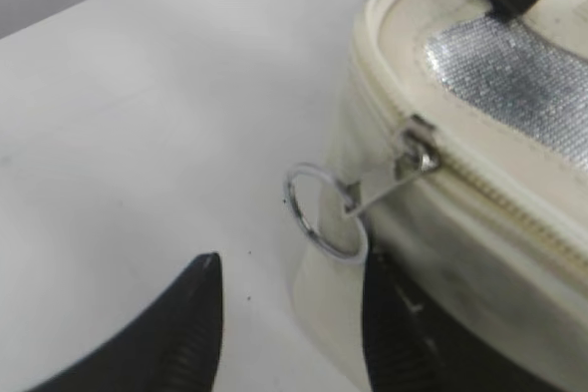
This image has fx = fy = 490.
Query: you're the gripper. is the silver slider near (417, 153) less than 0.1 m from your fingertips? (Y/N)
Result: Y
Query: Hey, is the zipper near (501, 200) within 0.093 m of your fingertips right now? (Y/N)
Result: Y
